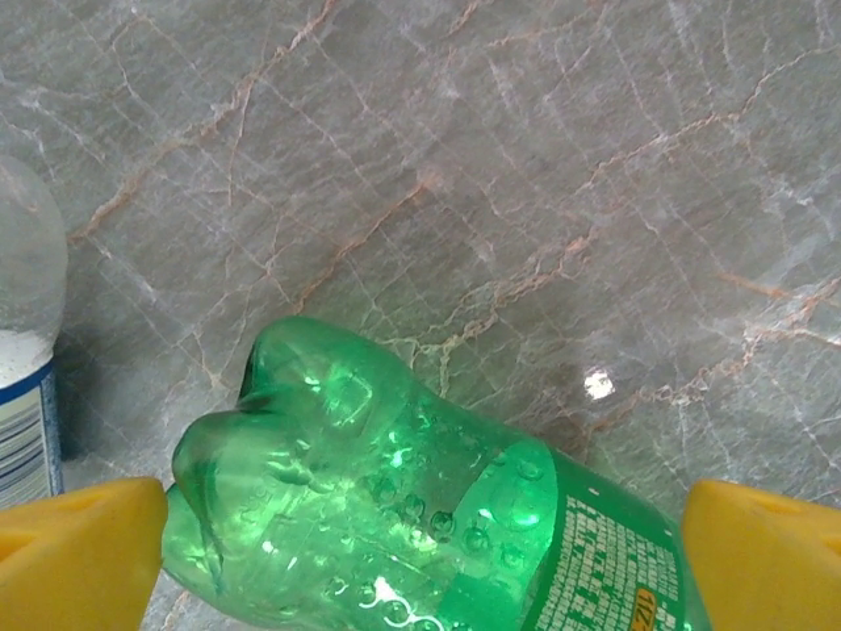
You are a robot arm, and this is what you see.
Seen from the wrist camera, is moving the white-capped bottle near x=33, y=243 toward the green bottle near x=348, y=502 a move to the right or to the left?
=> Right.
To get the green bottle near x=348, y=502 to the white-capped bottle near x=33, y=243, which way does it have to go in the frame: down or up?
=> Up.
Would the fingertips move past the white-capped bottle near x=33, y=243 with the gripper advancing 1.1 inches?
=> Nope.
